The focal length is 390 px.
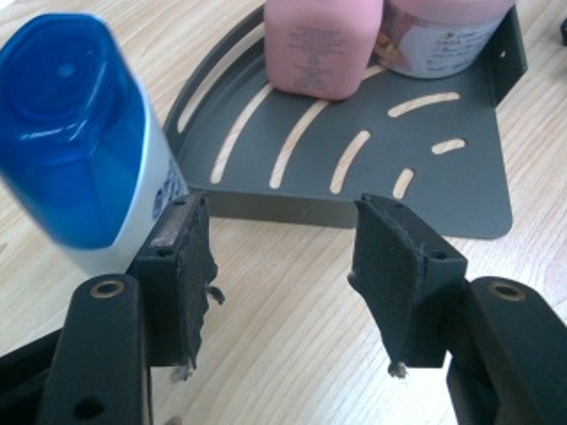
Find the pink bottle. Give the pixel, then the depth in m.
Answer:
(325, 45), 0.234 m

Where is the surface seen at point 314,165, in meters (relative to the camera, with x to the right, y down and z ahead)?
(0.020, -0.032, 0.268)

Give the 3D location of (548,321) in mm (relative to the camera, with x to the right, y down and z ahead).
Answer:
(43, 18, 67)

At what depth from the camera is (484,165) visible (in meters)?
0.27

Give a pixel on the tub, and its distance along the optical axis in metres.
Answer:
(440, 30), 0.255 metres

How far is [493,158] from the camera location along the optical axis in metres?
0.27

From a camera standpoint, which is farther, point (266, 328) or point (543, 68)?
point (543, 68)

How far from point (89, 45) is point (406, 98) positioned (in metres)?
0.25

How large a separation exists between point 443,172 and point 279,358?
0.535 ft

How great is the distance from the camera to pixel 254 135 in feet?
0.91

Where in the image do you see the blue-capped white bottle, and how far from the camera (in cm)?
[71, 133], 8.3 cm

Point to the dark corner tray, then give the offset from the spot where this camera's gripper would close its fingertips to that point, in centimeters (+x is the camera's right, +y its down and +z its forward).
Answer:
(367,151), offset (5.9, -5.0, 15.9)

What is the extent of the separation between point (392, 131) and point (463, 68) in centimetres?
7.6

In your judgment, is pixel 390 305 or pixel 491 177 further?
pixel 491 177

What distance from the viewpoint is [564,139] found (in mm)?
284

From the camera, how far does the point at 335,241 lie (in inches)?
9.76

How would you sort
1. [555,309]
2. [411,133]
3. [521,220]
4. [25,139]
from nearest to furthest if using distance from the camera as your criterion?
1. [25,139]
2. [555,309]
3. [521,220]
4. [411,133]

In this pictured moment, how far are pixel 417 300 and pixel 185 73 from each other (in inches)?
10.71

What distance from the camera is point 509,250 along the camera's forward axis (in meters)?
0.25

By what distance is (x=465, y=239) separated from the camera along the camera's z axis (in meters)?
0.25

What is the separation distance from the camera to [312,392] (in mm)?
213
